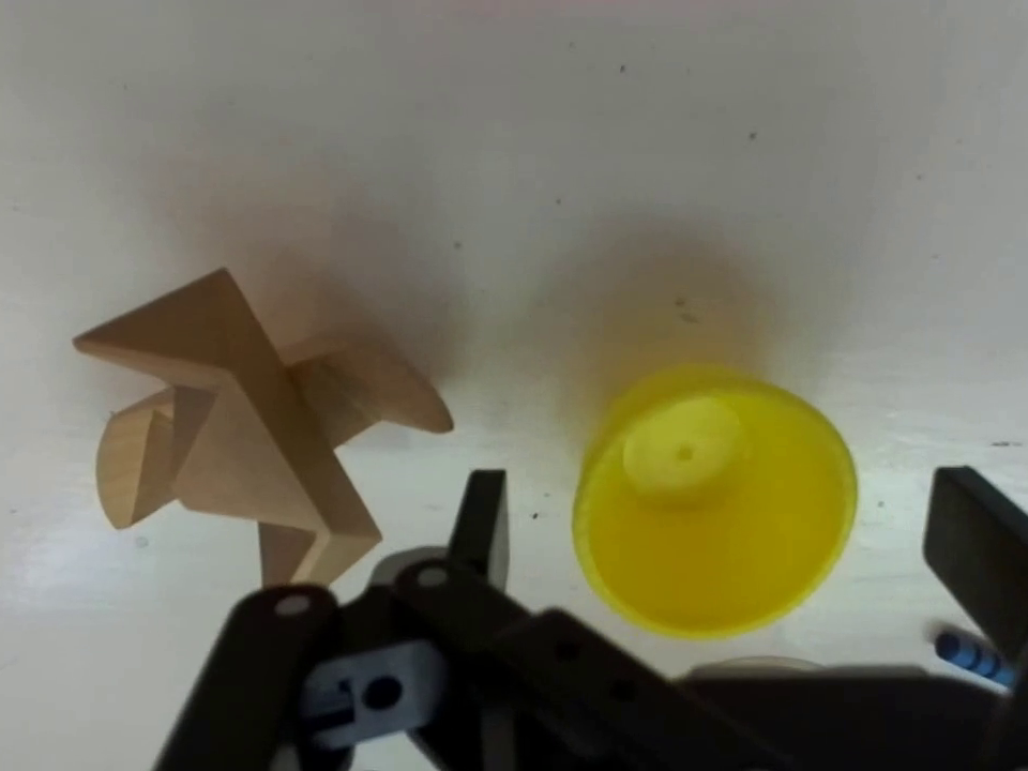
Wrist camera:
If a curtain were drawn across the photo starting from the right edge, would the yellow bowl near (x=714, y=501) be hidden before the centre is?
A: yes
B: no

A

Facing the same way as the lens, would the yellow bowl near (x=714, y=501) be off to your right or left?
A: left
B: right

B

